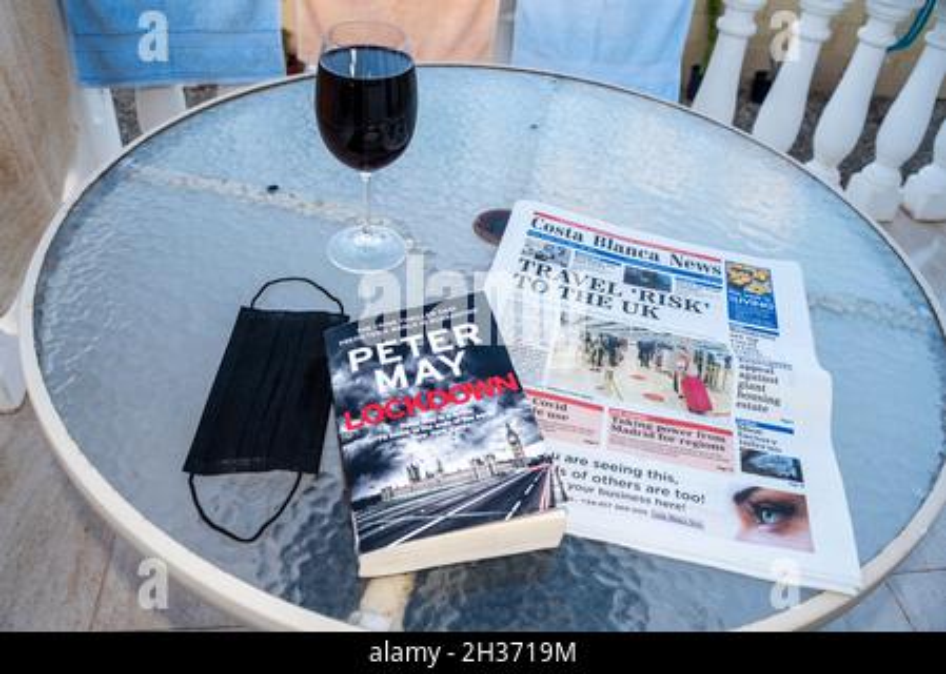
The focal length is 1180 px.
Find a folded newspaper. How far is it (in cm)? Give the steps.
Pixel: (677, 397)
Opposite edges: (517, 207), (850, 590)
Apparent size = √((850 − 517)² + (590 − 207)²) = 508 px
Actual size ≈ 38.1 cm
Distance = focal length × actual size ÷ apparent size = 1180 × 38.1 ÷ 508 = 88.5 cm
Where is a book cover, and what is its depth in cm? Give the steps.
Pixel: (437, 434)
Opposite edges: (403, 310), (470, 557)
Apparent size = √((470 − 403)² + (557 − 310)²) = 256 px
Actual size ≈ 17.3 cm
Distance = focal length × actual size ÷ apparent size = 1180 × 17.3 ÷ 256 = 79.7 cm
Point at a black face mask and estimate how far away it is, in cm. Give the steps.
Pixel: (266, 401)
Opposite edges: (220, 531), (310, 281)
Apparent size = √((310 − 220)² + (531 − 281)²) = 266 px
Actual size ≈ 19.1 cm
Distance = focal length × actual size ÷ apparent size = 1180 × 19.1 ÷ 266 = 84.7 cm
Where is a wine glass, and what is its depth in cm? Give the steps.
Pixel: (365, 125)
Opposite edges: (365, 22), (367, 272)
Apparent size = √((367 − 365)² + (272 − 22)²) = 250 px
Actual size ≈ 19.6 cm
Distance = focal length × actual size ÷ apparent size = 1180 × 19.6 ÷ 250 = 92.5 cm
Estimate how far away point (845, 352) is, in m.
0.950
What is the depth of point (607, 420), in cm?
85.4
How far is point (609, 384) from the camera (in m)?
0.884
